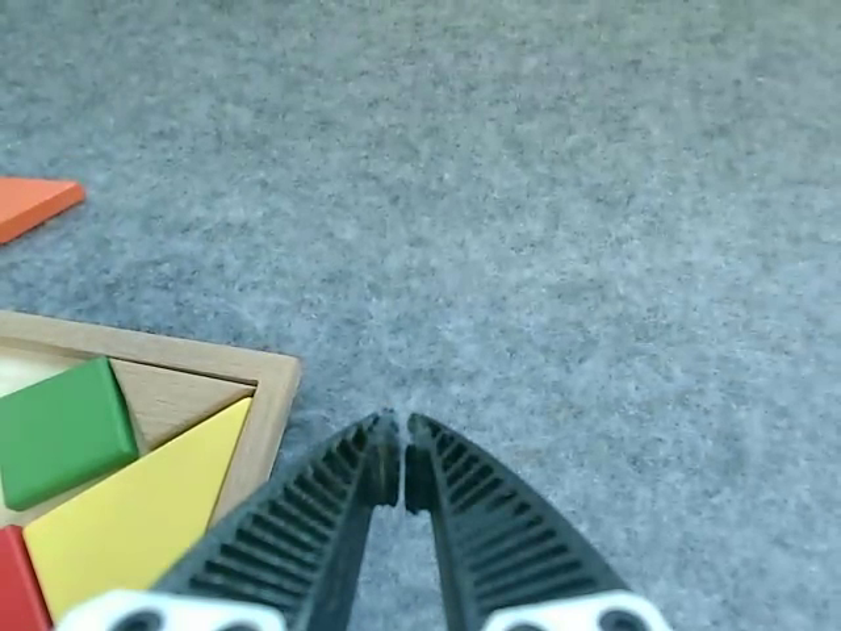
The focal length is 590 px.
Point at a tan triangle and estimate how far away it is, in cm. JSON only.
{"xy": [167, 401], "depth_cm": 17.9}
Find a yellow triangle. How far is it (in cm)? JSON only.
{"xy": [114, 538], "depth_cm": 15.9}
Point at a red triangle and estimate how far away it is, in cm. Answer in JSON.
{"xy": [30, 203], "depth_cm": 21.8}
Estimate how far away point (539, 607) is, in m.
0.080
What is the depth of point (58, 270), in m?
0.213
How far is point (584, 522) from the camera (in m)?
0.170
